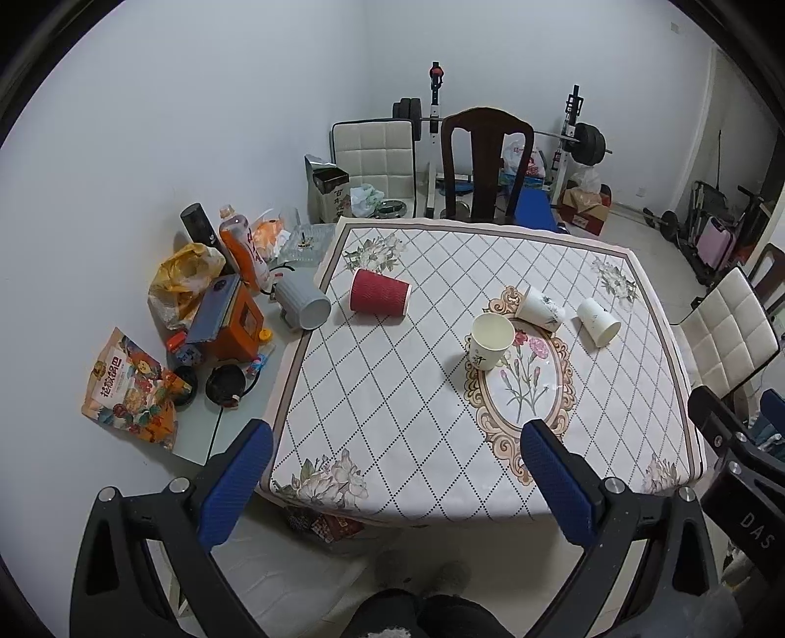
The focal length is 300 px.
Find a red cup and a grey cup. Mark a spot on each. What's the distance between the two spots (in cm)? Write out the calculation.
Red cup: pixel (374, 293), depth ≈ 55.7 cm
Grey cup: pixel (306, 306), depth ≈ 54.4 cm
Difference across the image ≈ 12.9 cm
Depth difference = 55.7 − 54.4 = 1.3 cm
Distance = √(difference across the image² + depth difference²) = √(12.9² + 1.3²) = 13.0 cm
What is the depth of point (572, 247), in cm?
71.8
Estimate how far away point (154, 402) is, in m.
0.408
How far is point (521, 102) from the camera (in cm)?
159.7
